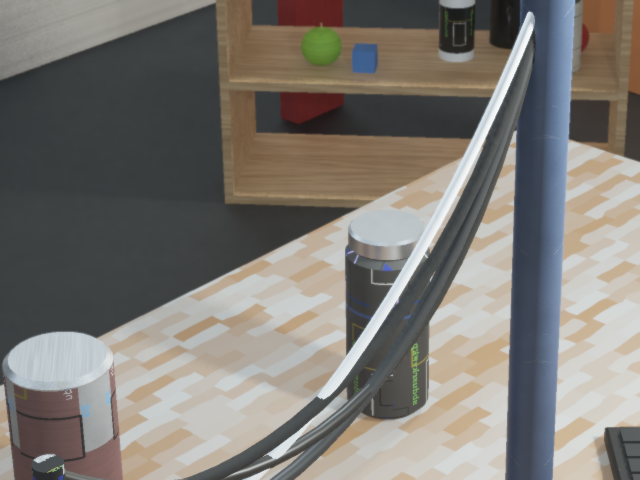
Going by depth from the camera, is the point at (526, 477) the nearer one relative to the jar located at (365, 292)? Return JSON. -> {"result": true}
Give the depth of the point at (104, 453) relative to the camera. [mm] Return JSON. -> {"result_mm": 1248}
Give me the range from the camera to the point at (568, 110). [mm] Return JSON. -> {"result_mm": 967}
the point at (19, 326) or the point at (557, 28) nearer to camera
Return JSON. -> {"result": "point at (557, 28)"}
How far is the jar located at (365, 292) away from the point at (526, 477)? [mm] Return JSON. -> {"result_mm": 287}
